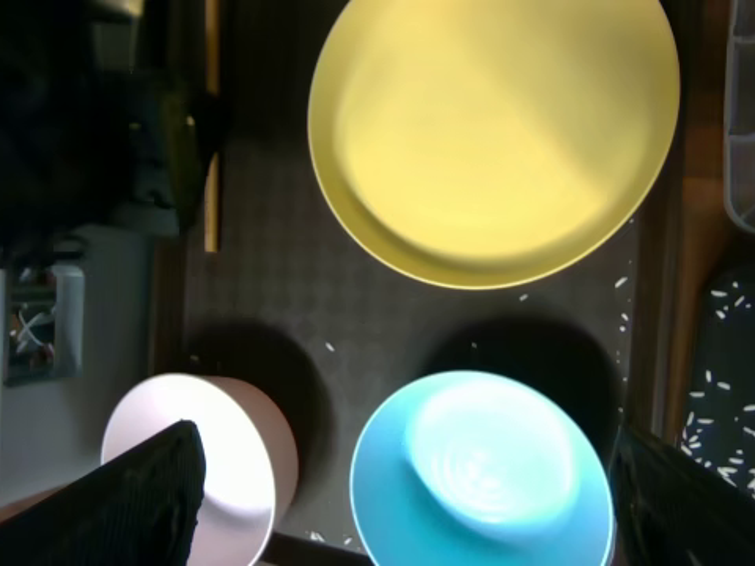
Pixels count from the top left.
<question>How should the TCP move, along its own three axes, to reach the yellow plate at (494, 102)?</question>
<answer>Right 48mm, then up 45mm, then forward 214mm</answer>
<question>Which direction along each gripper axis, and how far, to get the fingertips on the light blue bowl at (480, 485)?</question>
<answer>Right 42mm, then down 142mm, then forward 132mm</answer>
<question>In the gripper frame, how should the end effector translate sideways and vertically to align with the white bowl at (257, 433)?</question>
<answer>Left 75mm, then down 110mm</answer>
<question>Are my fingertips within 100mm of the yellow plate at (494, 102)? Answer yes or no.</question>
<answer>No</answer>
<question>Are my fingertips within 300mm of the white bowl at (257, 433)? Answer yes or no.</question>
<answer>Yes</answer>
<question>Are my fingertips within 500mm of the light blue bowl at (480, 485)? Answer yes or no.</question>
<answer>Yes</answer>
